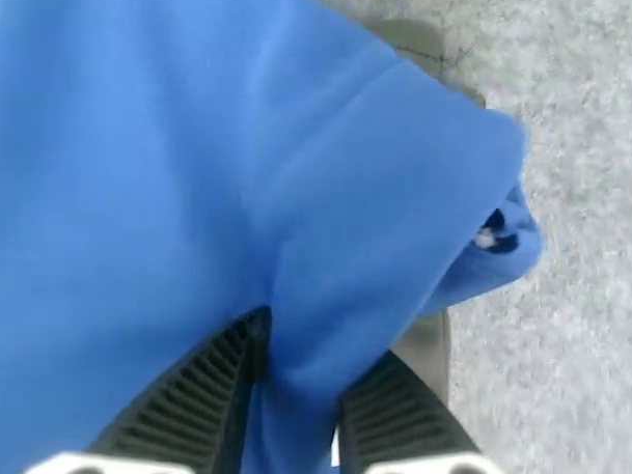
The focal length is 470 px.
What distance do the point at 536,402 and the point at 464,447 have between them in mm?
145

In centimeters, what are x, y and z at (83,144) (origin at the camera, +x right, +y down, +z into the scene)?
(-6.7, -2.7, 13.7)

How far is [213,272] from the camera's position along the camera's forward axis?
14.0 cm

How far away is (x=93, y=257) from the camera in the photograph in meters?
0.141

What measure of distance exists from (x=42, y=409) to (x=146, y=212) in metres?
0.070

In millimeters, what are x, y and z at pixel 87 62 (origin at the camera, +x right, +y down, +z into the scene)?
(-64, -49, 133)

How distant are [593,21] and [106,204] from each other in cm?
20.8

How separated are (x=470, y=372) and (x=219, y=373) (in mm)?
130

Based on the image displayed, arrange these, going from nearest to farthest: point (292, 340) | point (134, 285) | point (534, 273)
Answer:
1. point (292, 340)
2. point (134, 285)
3. point (534, 273)

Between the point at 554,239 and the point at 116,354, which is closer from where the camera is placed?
the point at 116,354

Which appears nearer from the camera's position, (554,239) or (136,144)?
(136,144)

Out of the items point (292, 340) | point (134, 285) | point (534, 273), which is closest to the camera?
point (292, 340)

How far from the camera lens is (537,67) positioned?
0.640ft

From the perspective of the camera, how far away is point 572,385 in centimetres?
20.7

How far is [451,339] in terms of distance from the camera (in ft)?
0.630

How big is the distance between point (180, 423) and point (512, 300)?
0.511 feet

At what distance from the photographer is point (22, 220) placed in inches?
5.49

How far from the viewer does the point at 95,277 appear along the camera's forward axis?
14.1 cm

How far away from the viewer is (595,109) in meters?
0.203

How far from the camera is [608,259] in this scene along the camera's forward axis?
20.8cm

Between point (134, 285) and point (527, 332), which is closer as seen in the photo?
point (134, 285)

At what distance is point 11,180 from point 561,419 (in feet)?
0.757

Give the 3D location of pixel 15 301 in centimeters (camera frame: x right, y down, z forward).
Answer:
(-9.0, 1.9, 14.2)
